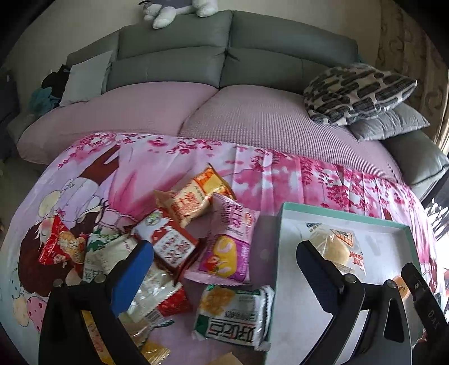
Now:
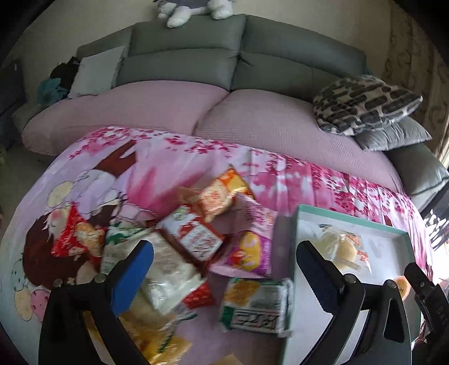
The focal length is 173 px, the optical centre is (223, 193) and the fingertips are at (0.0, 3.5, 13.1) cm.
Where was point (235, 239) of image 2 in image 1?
[209, 243]
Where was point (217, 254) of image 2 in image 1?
[189, 260]
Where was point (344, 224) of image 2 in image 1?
[337, 221]
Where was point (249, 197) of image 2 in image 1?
[228, 197]
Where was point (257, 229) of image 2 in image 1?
[233, 232]
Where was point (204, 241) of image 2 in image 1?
[177, 247]
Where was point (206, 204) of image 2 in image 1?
[181, 207]
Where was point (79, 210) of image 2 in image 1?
[64, 219]
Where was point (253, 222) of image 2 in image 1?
[229, 225]
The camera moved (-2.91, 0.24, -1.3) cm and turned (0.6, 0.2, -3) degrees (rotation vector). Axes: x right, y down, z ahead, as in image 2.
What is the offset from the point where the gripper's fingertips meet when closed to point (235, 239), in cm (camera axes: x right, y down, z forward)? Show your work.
Match in image 1: (209, 243)
Lens distortion: small
With the camera's turn undone = (209, 243) rotated by (-0.6, -0.2, 3) degrees = (206, 244)
Disparity in x = 206 - 235 = -29 px
Pixels from centre = 206 - 223 = -17 px
Depth = (focal length * move right - pixels from centre * move ahead) / disparity = (173 * (-2.91) - (-17) * (-1.3)) / (-29) = (-503.43 - 22.1) / (-29) = -525.53 / (-29) = 18.1 cm
Right of the camera = (x - centre x) * depth / focal length = (235 - 223) * 18.1 / 173 = 1.3 cm
Down from the camera = (y - centre y) * depth / focal length = (239 - 193) * 18.1 / 173 = 4.8 cm
Offset = (right, down, depth) - fingertips = (1.3, 4.8, 18.1) - (0.0, 3.5, 13.1) = (1.3, 1.3, 5.0) cm
If I closed now, would that point be between the fingertips? no
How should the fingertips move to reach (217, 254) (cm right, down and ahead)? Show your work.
Match in image 1: (189, 260)
Lens distortion: small
With the camera's turn undone = (189, 260) rotated by (-0.6, -0.2, 3) degrees = (185, 260)
Disparity in x = 185 - 217 = -32 px
Pixels from centre = 185 - 223 = -38 px
Depth = (focal length * move right - pixels from centre * move ahead) / disparity = (173 * (-2.91) - (-38) * (-1.3)) / (-32) = (-503.43 - 49.4) / (-32) = -552.83 / (-32) = 17.3 cm
Right of the camera ≈ -0.7 cm
Down from the camera ≈ 6.3 cm
Offset = (right, down, depth) - fingertips = (-0.7, 6.3, 17.3) - (0.0, 3.5, 13.1) = (-0.7, 2.8, 4.2) cm
If I closed now, would that point be between the fingertips? no
